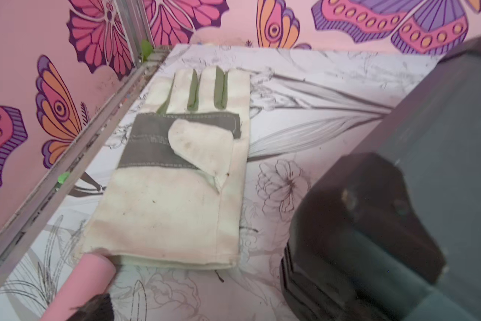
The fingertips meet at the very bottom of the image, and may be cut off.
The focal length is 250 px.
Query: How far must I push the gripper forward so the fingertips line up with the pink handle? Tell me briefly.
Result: 0.046 m or so.
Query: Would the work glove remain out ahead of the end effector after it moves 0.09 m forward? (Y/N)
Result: Y
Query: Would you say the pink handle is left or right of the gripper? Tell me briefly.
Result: That's left.
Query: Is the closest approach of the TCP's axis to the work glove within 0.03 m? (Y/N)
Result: N
